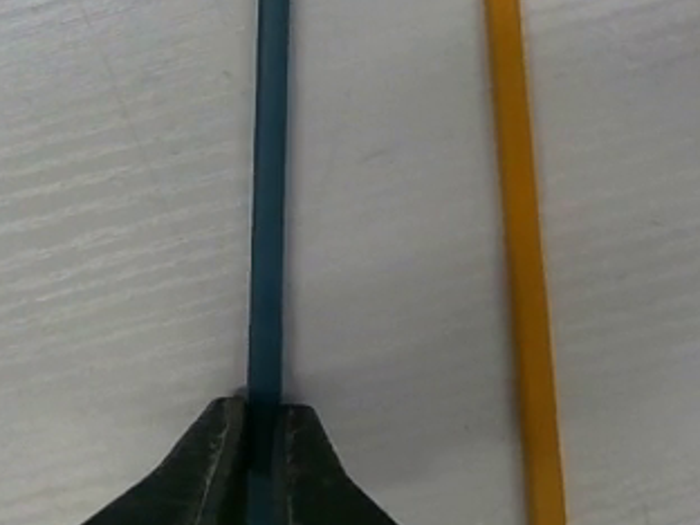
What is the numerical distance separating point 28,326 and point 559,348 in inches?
3.45

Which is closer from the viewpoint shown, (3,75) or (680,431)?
(3,75)

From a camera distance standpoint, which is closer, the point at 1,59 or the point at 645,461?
the point at 1,59

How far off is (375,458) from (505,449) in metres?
0.022

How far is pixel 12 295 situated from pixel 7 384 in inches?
0.63

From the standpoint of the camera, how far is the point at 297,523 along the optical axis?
3.49 inches

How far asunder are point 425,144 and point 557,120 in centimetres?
2.0

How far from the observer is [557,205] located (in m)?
0.140

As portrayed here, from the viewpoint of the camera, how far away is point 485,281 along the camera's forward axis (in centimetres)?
14.2

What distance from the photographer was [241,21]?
0.130 m

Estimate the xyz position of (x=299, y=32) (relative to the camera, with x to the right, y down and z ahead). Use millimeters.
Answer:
(-8, -34, 131)

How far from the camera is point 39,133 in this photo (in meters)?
0.133

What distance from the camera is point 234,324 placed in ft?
0.467

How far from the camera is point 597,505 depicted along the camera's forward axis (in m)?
0.154

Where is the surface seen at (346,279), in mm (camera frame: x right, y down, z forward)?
(-1, 3, 141)

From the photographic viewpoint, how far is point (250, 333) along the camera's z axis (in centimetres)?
14.3

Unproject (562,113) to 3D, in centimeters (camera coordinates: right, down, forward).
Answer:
(3.2, -2.2, 13.6)

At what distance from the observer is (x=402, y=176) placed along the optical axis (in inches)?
5.41

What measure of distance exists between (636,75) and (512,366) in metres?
0.049

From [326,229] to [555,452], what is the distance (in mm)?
55
